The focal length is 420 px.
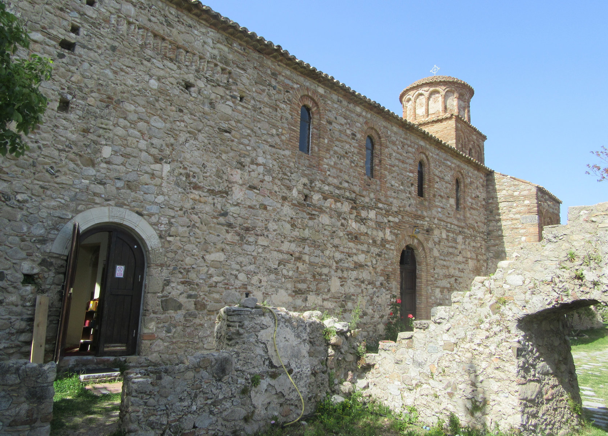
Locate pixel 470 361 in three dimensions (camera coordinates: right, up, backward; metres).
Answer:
(2.43, -2.09, -6.09)

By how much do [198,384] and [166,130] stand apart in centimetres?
479

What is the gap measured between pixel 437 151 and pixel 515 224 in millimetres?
4860

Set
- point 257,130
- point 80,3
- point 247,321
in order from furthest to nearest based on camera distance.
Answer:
point 257,130 → point 80,3 → point 247,321

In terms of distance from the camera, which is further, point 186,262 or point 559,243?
point 186,262

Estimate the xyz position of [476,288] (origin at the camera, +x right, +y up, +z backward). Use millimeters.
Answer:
(2645, -1077, -6414)

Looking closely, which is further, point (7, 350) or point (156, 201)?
point (156, 201)

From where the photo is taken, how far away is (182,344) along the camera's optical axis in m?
7.45

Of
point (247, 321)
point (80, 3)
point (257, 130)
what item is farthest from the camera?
point (257, 130)

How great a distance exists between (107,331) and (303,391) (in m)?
3.46

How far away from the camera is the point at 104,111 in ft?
23.5

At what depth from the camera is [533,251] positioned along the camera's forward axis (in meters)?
6.06

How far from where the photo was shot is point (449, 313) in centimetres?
658

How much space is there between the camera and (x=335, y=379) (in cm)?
664

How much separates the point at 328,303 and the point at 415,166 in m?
5.93

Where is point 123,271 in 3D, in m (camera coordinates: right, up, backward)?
(-3.13, -0.92, -7.25)

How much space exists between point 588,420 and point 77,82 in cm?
975

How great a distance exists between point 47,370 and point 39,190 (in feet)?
10.9

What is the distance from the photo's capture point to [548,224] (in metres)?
17.9

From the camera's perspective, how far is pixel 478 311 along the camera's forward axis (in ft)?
20.6

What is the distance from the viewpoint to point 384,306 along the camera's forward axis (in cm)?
1157

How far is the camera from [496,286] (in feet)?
20.2

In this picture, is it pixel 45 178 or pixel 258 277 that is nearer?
pixel 45 178
